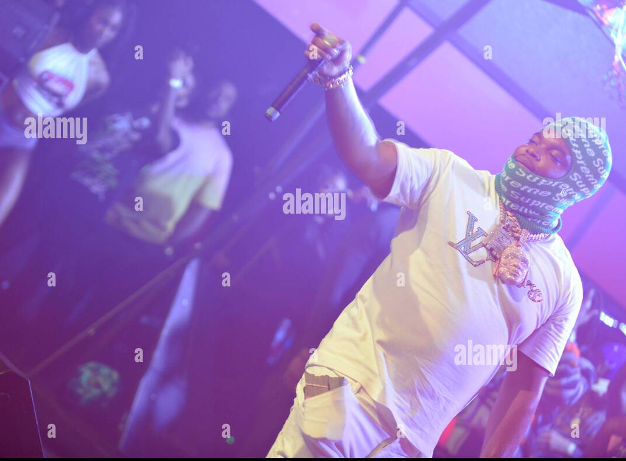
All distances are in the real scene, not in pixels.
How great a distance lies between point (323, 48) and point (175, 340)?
5.91 ft

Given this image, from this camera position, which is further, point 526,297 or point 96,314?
point 96,314

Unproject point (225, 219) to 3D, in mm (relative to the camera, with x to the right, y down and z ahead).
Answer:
(-441, -54, 2837)

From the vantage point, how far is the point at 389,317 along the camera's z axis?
1780 mm

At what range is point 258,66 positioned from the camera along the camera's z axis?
2.78m

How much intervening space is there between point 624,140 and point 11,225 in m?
3.08

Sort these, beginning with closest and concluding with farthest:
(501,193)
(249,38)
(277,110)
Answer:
(277,110) → (501,193) → (249,38)

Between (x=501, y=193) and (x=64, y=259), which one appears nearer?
(x=501, y=193)

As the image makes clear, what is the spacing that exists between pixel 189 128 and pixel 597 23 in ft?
6.81

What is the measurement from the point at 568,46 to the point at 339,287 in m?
1.66

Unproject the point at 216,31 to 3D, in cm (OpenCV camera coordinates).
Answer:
(-47, -97, 274)

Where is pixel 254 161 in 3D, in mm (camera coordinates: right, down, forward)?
(-293, -345, 2821)

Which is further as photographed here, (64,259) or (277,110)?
(64,259)

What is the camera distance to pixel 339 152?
169 cm

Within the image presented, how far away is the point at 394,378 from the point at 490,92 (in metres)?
1.72

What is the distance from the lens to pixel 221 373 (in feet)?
9.35

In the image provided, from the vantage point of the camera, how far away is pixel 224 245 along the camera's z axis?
2.84 meters

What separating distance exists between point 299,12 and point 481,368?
6.17 feet

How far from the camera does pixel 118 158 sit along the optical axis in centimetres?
273

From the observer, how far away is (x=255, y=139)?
2.82 metres

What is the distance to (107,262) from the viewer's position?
2.79 m

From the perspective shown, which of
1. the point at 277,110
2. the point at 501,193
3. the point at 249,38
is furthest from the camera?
the point at 249,38

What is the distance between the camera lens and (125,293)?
280 cm
